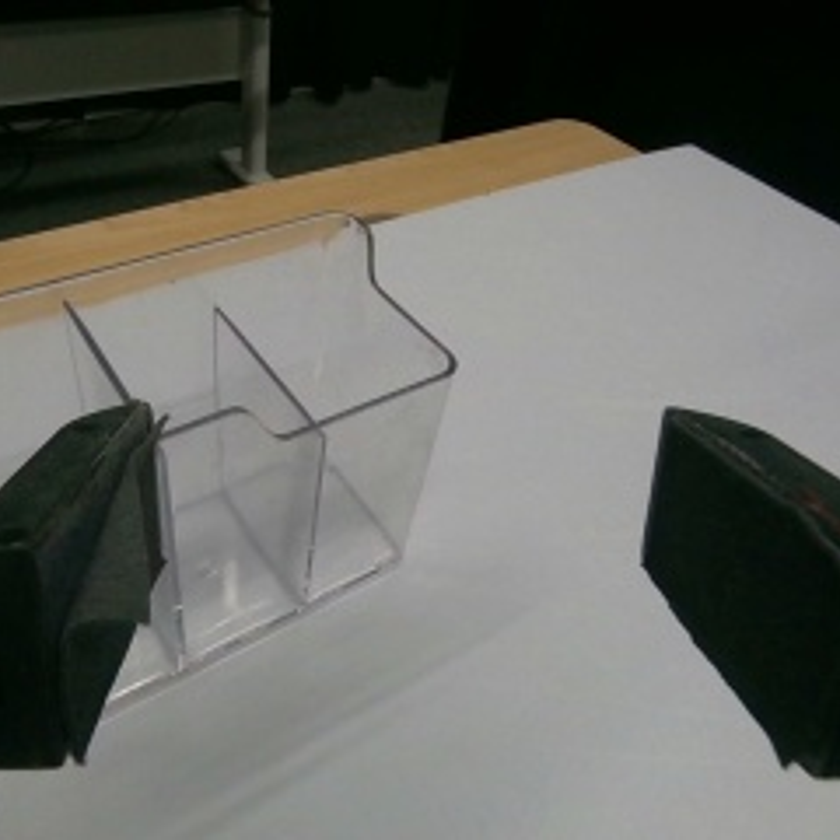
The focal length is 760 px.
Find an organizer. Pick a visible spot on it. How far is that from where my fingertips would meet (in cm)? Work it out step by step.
Where the fingertips would meet: at (398, 464), depth ~ 11.2 cm
Organizer: at (285, 453), depth ~ 17.7 cm
Ahead = object depth - fingertip depth = 17.7 - 11.2 = 6.5 cm
Right of the fingertips ~ -2.0 cm
Down from the fingertips ~ 0.1 cm
Distance = sqrt(ahead**2 + right**2 + down**2) = sqrt(6.5**2 + (-2.0)**2 + 0.1**2) = 6.8 cm
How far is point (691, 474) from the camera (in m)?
0.089
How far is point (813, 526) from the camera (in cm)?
7.1
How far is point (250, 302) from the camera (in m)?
0.224
